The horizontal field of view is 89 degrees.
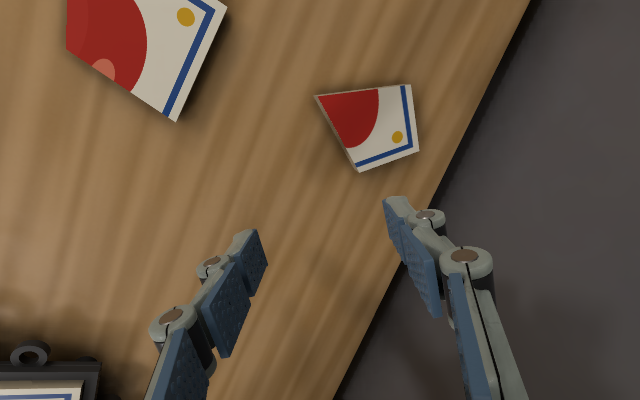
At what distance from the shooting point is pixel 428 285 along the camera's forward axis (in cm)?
11.3

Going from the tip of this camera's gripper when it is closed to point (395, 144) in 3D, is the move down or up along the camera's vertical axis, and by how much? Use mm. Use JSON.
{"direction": "up", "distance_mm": 63}

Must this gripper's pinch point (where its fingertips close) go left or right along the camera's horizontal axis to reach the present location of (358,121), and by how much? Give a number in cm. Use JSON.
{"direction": "right", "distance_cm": 2.4}

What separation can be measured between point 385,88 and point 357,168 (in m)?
0.055

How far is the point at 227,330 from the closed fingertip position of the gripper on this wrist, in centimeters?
6.2

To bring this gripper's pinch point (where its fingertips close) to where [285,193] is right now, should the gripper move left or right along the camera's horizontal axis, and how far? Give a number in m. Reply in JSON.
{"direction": "left", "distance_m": 0.025}

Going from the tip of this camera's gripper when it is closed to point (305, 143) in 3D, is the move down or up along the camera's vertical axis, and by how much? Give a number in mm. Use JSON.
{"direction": "up", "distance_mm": 62}

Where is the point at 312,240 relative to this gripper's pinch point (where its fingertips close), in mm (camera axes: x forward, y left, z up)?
(74, 7, -6)

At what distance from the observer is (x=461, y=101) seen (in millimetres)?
238

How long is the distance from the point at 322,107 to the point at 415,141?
72 mm

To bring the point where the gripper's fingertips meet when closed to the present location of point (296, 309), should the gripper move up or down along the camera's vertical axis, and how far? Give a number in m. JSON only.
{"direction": "down", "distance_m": 0.063}

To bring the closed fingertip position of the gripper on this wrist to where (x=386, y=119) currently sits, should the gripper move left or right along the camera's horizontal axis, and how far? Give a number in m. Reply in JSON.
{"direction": "right", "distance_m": 0.043}

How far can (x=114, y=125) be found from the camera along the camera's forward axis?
17.9 centimetres

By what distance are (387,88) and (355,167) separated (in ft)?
0.181

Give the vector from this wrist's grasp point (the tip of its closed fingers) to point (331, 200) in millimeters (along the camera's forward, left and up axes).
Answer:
(67, -7, 24)

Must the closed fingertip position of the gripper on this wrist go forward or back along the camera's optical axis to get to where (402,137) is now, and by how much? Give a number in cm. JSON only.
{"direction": "forward", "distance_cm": 5.5}

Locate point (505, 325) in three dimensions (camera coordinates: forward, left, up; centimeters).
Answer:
(20.2, -11.6, -7.8)

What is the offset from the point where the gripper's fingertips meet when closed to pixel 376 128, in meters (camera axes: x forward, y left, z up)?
(0.047, -0.036, 0.072)

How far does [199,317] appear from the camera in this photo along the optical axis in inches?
4.90

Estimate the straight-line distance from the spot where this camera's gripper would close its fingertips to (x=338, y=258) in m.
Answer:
0.090
